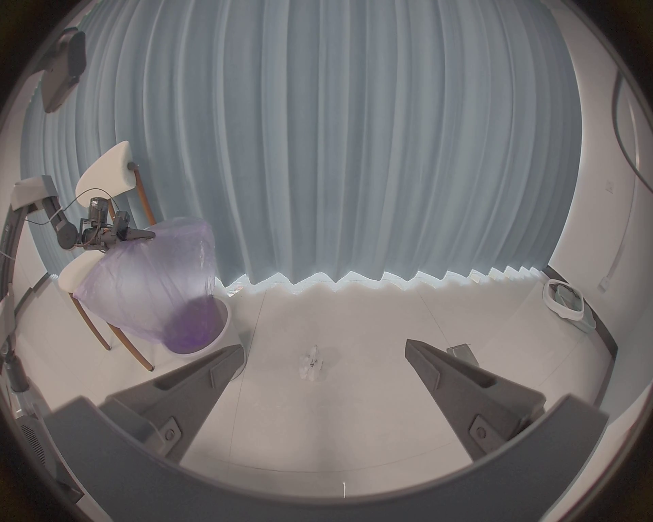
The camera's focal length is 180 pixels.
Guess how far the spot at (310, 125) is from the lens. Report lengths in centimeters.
52.6 centimeters.
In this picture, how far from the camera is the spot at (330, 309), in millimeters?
772 millimeters.
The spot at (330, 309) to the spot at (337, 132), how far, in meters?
0.708 meters.
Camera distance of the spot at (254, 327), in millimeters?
678 millimeters.
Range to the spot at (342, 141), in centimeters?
53.0 centimeters.
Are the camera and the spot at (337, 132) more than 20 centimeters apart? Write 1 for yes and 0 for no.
1
